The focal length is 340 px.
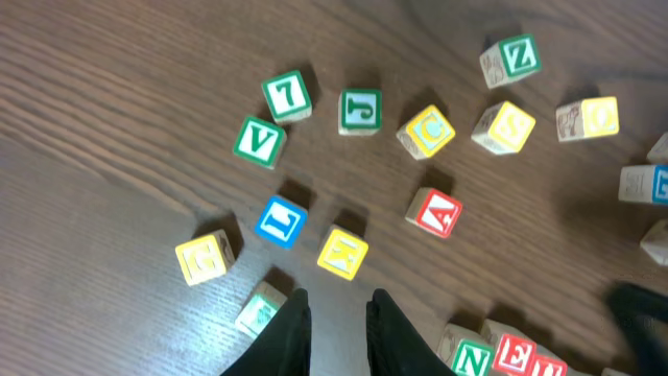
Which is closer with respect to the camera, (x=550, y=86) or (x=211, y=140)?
(x=211, y=140)

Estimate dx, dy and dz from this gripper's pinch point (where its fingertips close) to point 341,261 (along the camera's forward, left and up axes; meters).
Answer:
(0.159, -0.005, -0.021)

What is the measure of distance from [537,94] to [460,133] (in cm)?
7.8

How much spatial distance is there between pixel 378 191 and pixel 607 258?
0.219m

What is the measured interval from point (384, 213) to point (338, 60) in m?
0.134

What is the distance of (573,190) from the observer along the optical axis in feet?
0.982

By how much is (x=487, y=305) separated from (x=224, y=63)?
30.4 cm

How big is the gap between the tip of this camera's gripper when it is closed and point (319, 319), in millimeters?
204

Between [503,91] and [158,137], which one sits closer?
[158,137]

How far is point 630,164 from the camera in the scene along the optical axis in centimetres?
30.3

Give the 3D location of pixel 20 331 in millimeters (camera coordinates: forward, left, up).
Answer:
(266, 250, -113)

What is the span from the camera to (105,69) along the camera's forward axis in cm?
26.9

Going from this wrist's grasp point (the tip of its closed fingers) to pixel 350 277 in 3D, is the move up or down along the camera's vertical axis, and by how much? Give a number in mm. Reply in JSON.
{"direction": "down", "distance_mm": 33}

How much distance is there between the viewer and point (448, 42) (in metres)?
0.290

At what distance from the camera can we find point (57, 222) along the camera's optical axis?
26.8cm

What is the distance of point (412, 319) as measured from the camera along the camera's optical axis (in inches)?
11.42

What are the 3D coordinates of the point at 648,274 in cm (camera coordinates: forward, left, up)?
(30.5, -28.4, -7.8)

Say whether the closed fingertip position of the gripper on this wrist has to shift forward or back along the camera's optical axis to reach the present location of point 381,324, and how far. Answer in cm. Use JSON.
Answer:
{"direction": "back", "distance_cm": 2.0}

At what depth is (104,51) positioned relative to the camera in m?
0.269

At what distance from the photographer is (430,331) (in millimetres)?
291

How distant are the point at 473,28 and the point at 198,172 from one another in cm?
26.3

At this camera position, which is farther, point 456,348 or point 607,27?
point 607,27

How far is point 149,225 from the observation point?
273mm

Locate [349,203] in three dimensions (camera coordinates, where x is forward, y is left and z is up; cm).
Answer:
(28.5, -1.1, -1.2)

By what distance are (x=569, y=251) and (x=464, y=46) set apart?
0.667 feet
